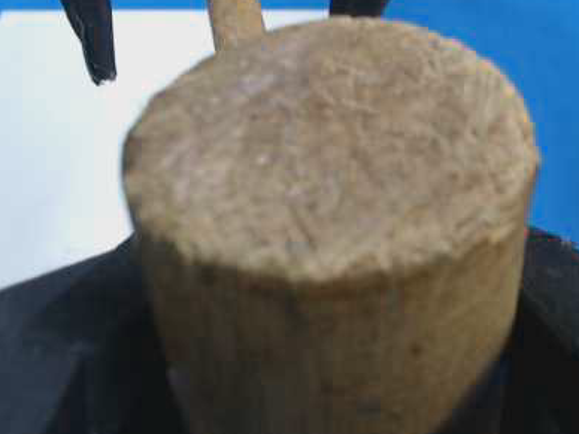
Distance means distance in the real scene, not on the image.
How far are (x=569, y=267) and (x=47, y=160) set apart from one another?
0.40 metres

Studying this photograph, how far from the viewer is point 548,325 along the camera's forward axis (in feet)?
0.35

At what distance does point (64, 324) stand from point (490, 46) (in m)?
0.47

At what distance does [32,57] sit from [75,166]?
100mm

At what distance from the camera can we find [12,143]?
0.50 meters

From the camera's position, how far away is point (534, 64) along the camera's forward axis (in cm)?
53.4

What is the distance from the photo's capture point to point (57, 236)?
0.45 metres

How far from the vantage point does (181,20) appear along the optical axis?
0.57 meters

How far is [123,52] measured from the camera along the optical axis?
0.55 metres

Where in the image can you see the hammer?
[329, 240]

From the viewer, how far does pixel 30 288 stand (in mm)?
116

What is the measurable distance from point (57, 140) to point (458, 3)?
0.834ft

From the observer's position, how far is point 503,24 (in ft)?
1.84

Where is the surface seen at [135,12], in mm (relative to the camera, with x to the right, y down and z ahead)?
(-93, -124, 578)

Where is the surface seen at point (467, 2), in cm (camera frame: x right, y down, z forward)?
(11.0, -13.3, 57.8)
